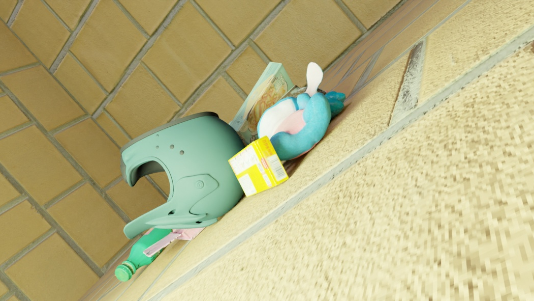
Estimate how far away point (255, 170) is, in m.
0.757
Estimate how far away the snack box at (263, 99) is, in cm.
109.2
